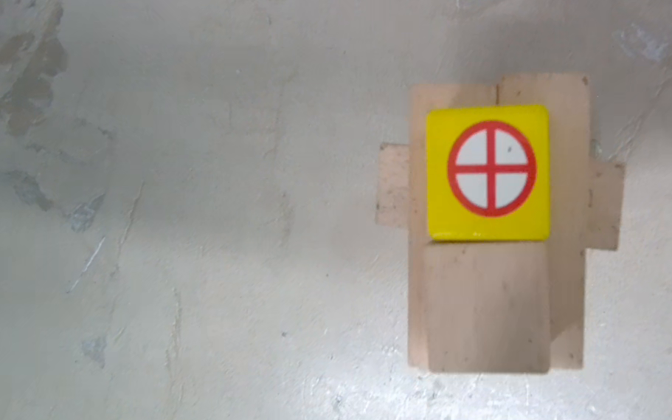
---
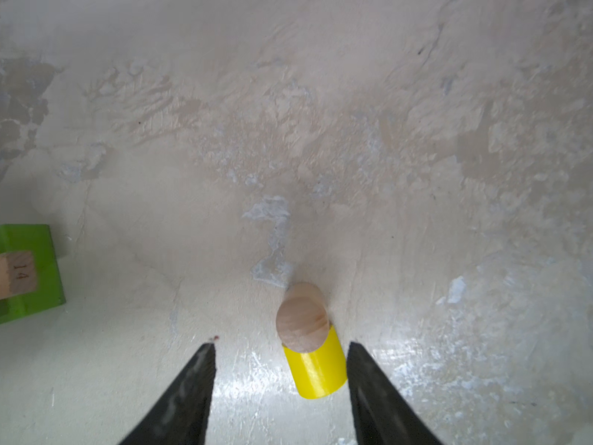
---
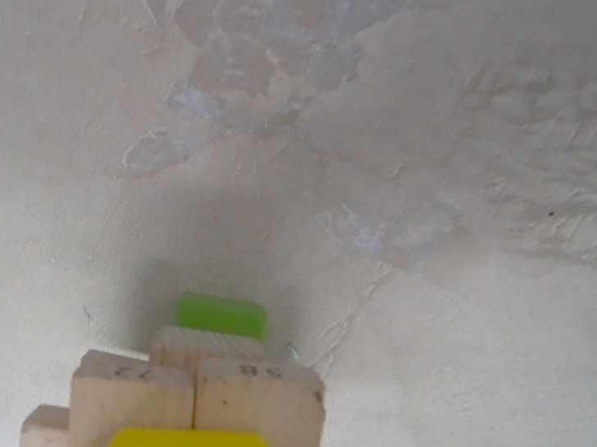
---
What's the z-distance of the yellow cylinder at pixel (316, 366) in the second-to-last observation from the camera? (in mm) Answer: 150 millimeters
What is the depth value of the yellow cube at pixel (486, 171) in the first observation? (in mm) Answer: 111 millimeters
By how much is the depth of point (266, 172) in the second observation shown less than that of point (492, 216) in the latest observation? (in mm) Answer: 52 millimeters
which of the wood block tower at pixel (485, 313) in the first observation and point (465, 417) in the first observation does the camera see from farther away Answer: point (465, 417) in the first observation
